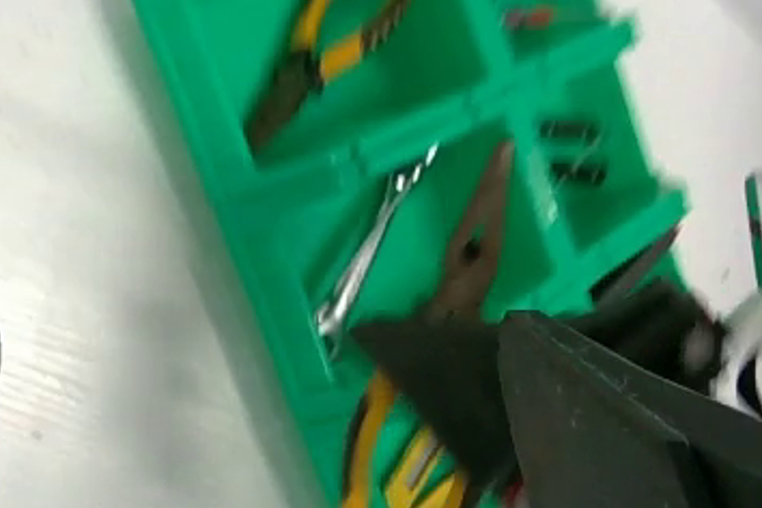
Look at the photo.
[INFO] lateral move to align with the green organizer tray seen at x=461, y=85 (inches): right: 4
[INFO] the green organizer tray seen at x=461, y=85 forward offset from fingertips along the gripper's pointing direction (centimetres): 29
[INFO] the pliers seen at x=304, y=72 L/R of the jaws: right
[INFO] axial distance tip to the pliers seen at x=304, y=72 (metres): 0.28
